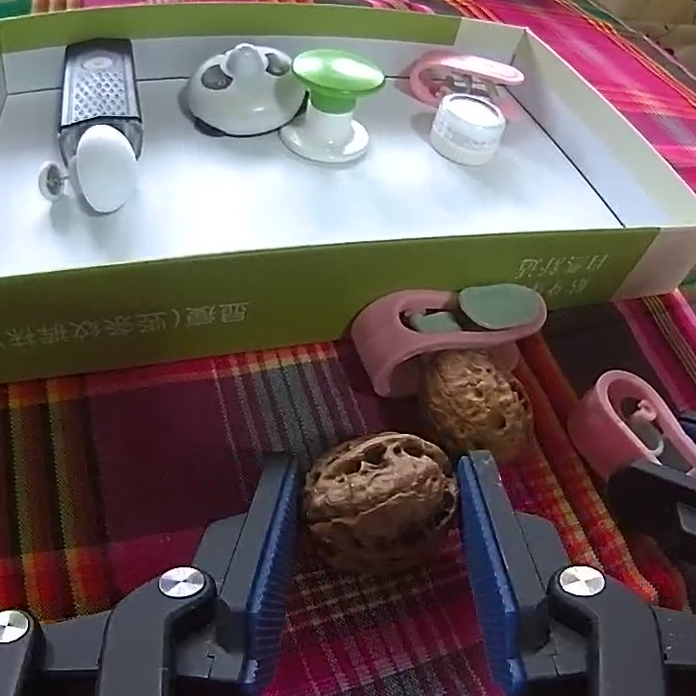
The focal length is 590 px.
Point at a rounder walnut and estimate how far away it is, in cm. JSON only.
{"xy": [379, 507], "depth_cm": 10.2}
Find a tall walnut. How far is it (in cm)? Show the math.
Pixel: (475, 411)
Opposite edges: (421, 412), (527, 400)
Span in pixels = √((527 − 421)² + (412 − 400)²) = 107 px
True span ≈ 2.3 cm
Depth = focal length × true span / span in pixels = 590 × 2.3 / 107 = 12.7 cm
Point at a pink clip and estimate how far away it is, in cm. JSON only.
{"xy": [466, 75], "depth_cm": 23.5}
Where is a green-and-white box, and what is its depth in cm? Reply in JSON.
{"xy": [283, 300], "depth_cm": 13.4}
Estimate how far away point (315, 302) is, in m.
0.138
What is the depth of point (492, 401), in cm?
12.1
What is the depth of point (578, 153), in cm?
24.1
